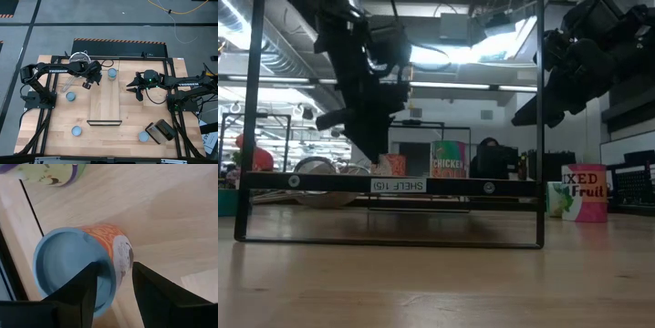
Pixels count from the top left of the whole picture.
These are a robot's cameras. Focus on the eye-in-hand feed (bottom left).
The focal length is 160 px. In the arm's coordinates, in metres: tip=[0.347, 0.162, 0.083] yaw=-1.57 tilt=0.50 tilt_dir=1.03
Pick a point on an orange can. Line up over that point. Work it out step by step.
Orange can: pixel (87, 261)
Where the gripper would land: (114, 268)
Error right in the picture ≈ -0.016 m
Error up in the picture ≈ 0.006 m
Picture right, in the arm's axes = (cos(yaw), sin(yaw)) = (cos(-1.57), sin(-1.57)) = (0.001, -1.000)
Picture up, in the arm's axes = (-sin(yaw), cos(yaw)) = (1.000, 0.001)
Move = error right × picture right + error up × picture up = -0.016 × (0.001, -1.000) + 0.006 × (1.000, 0.001) = (0.006, 0.016) m
New position = tip + move = (0.347, 0.162) + (0.006, 0.016) = (0.353, 0.178) m
Distance to move = √(0.006² + 0.016²) = 0.017 m
Lined up before moving (within 0.02 m)? 0.017 < 0.02, so yes
